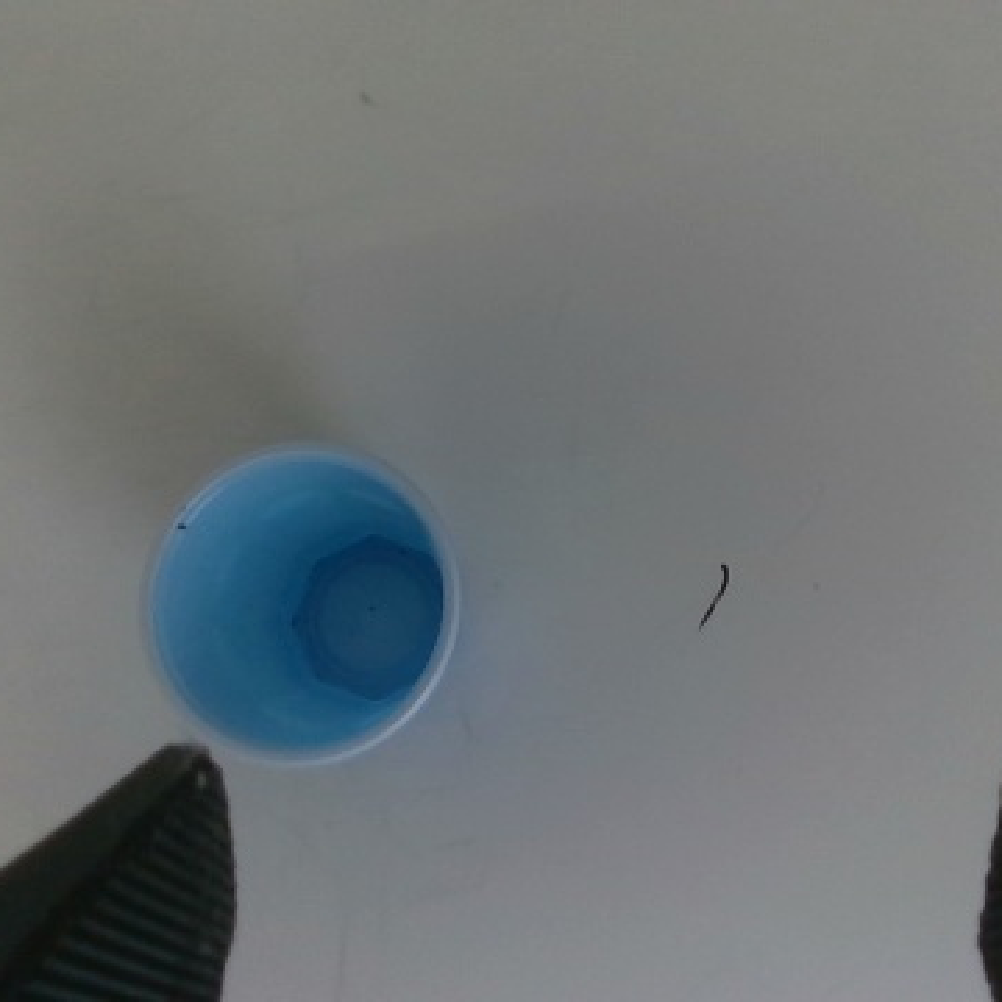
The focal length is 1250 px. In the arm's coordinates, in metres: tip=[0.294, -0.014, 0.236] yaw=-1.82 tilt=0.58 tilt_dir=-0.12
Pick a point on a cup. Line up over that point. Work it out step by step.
Cup: at (304, 599)
Spot straight below the gripper: (637, 813)
Error right in the picture ≈ -0.091 m
Error up in the picture ≈ 0.058 m
Picture right, in the arm's axes = (cos(yaw), sin(yaw)) = (cos(-1.82), sin(-1.82)) = (-0.247, -0.969)
Picture up, in the arm's axes = (-sin(yaw), cos(yaw)) = (0.969, -0.247)
Move = error right · picture right + error up · picture up = -0.091 · (-0.247, -0.969) + 0.058 · (0.969, -0.247) = (0.079, 0.074) m
Target = tip + move = (0.294, -0.014) + (0.079, 0.074) = (0.373, 0.060) m
Distance to move = √(0.079² + 0.074²) = 0.108 m
Lined up before the move (within 0.02 m)? 0.108 ≥ 0.02, so no
